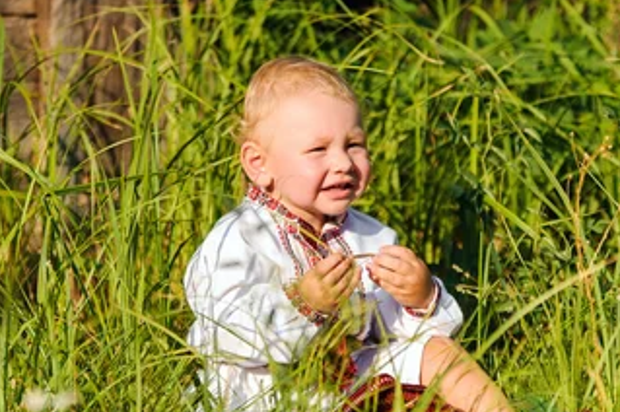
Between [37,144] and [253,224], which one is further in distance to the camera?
[37,144]

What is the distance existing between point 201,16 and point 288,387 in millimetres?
2323

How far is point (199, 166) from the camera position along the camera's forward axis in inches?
250

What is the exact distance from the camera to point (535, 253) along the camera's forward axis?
583 centimetres

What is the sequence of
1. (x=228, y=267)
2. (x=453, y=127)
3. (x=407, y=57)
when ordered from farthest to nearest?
(x=407, y=57), (x=453, y=127), (x=228, y=267)

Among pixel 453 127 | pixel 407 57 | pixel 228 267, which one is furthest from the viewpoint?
pixel 407 57

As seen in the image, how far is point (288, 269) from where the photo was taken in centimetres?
553

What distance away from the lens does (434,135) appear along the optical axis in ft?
23.0

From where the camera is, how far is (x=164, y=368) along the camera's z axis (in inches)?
210

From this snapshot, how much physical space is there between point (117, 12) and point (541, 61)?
3.53 ft

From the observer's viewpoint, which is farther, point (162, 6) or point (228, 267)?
point (162, 6)

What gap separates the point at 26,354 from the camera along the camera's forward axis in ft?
16.9

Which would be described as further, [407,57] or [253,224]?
[407,57]

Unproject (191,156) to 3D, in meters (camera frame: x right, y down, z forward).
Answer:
(-0.27, -0.11, 6.76)

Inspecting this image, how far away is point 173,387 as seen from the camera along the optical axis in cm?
515

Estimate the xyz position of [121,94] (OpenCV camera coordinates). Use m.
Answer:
(-0.47, -0.28, 7.55)

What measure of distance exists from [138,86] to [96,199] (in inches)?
56.1

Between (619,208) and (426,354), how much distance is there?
55cm

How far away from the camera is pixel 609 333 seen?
17.9ft

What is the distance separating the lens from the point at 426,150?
6942 millimetres

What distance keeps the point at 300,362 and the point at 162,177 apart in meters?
1.33

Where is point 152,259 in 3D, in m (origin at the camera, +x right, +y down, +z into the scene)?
(-0.32, 0.11, 6.15)

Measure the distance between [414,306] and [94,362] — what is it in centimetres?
77
